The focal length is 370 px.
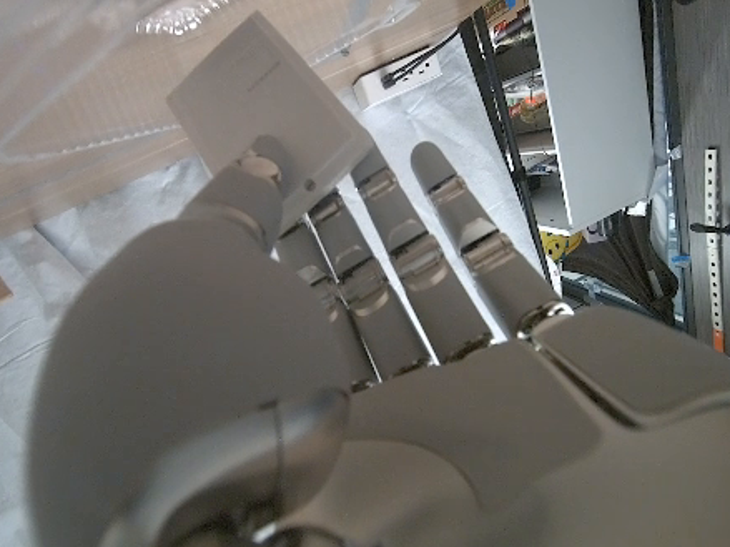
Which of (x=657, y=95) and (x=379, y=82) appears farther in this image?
(x=657, y=95)

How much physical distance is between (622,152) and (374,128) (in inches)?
61.08

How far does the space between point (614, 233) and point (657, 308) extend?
1.579 feet

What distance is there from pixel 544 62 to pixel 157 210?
151.8 cm

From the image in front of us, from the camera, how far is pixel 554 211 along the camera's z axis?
77.83 inches

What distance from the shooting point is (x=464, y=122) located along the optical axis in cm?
77.3

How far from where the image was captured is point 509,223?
0.853 metres

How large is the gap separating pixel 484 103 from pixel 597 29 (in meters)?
1.154

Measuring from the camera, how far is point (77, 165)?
0.390 meters

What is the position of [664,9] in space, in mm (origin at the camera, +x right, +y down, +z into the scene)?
(1172, -952, 1490)

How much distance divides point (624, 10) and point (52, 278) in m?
2.077

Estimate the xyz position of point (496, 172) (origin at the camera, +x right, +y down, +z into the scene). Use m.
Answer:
(0.284, -0.201, 0.810)

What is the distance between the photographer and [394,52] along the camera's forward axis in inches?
22.60

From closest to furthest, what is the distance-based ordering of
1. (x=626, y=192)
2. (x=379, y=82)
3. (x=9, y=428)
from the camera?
(x=379, y=82), (x=9, y=428), (x=626, y=192)

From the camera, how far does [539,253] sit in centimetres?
90.2

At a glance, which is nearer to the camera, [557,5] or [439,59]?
[439,59]

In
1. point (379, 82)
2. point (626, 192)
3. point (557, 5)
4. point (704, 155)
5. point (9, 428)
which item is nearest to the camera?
point (379, 82)

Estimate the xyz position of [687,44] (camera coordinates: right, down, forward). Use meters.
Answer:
(1.262, -0.825, 1.490)

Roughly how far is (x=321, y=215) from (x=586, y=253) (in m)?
2.808

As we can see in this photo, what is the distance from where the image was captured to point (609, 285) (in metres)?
2.495

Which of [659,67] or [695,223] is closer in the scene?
[659,67]

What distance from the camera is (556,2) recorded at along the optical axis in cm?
144.2

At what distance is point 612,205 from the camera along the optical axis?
5.948 feet
